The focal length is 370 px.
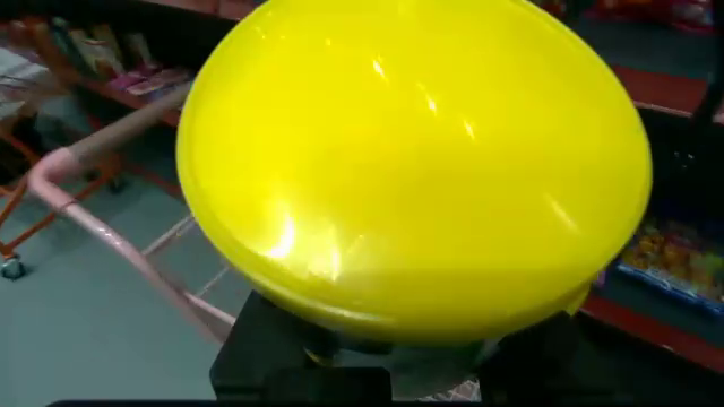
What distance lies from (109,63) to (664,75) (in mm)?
1679

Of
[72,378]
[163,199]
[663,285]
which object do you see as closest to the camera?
[663,285]

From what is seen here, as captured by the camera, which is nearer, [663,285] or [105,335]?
[663,285]

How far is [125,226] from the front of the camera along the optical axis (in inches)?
64.06

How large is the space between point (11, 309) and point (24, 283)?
0.108 metres

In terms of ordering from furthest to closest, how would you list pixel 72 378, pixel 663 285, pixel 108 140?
pixel 72 378
pixel 663 285
pixel 108 140

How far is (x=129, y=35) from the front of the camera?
138.1 cm

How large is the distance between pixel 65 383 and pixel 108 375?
0.138m

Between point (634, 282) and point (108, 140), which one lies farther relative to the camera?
point (634, 282)

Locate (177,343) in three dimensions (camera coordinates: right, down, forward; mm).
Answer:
(-636, 453, 1241)

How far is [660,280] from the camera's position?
676 millimetres

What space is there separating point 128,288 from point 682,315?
5.381 feet

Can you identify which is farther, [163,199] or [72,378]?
[163,199]

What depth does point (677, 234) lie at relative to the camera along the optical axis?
28.70 inches

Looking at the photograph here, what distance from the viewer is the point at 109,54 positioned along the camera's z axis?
1.372 m

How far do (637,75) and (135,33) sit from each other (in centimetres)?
160.1

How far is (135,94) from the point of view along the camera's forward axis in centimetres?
130.6

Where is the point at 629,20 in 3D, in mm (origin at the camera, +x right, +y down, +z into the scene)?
(405, -289, 561)

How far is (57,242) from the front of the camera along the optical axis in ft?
5.062

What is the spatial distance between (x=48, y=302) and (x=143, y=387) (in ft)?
1.887

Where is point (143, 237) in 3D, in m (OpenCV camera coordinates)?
(-0.963, 0.124, 1.591)

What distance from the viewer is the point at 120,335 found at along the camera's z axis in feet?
4.178

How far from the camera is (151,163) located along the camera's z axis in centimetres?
184.1
